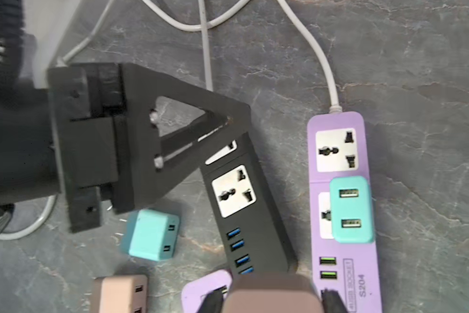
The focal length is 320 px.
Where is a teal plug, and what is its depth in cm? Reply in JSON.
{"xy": [351, 195], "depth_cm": 21.5}
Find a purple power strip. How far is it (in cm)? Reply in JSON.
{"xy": [355, 283], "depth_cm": 23.9}
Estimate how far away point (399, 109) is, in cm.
29.8
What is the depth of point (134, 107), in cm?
15.1
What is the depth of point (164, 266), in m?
0.322
